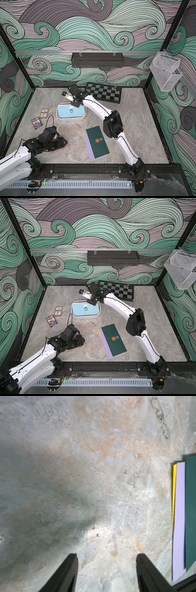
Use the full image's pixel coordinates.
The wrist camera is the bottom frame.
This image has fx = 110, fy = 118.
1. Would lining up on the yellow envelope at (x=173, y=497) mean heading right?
Yes
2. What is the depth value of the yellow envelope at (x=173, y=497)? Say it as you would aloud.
One hundred eighty-nine millimetres
